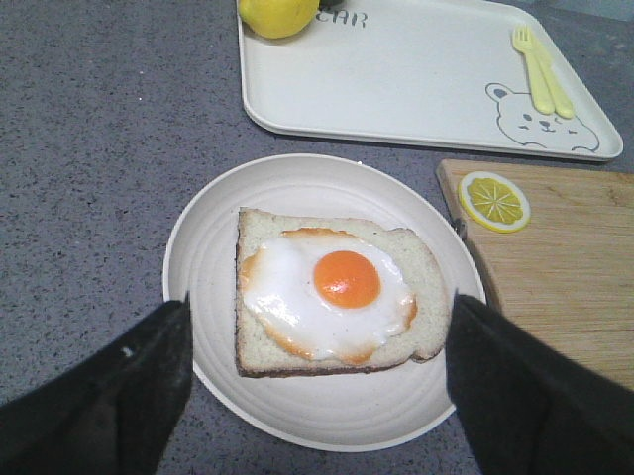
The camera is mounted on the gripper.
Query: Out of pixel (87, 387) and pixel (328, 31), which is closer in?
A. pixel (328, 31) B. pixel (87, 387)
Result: B
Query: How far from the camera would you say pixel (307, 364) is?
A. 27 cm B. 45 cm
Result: A
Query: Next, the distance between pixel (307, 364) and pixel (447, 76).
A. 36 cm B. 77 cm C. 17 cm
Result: A
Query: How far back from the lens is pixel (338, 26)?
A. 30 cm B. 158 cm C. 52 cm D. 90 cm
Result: C
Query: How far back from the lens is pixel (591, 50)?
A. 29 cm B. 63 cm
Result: B
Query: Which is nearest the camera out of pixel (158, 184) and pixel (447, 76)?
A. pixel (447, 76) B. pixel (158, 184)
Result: B
